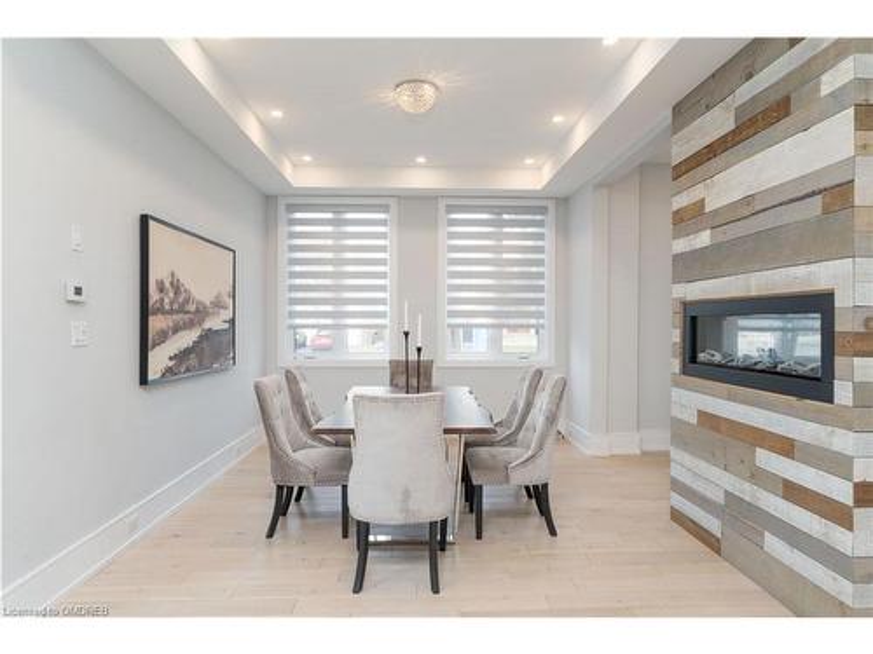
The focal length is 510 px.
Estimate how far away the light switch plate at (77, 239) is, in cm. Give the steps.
Edge pixels: (76, 224), (77, 252)
True span ≈ 13.2 cm
Span in pixels = √((77 - 76)² + (252 - 224)²) = 28 px
Distance = focal length × true span / span in pixels = 510 × 13.2 / 28 = 240.4 cm
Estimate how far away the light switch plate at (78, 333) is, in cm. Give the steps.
Edge pixels: (79, 321), (79, 347)
True span ≈ 12.6 cm
Span in pixels = 347 - 321 = 26 px
Distance = focal length × true span / span in pixels = 510 × 12.6 / 26 = 247.2 cm
